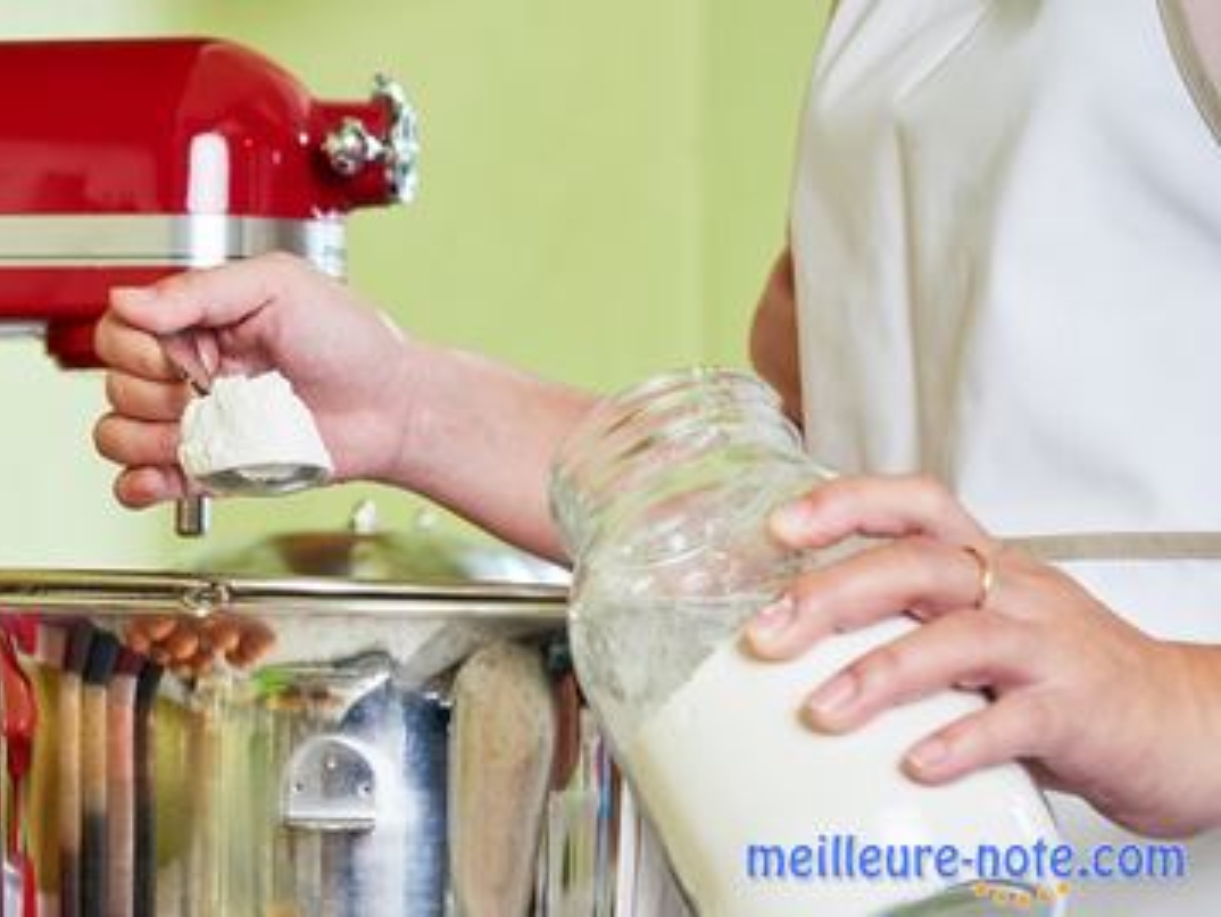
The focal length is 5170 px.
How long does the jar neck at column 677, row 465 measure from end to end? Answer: Probably 9 centimeters.
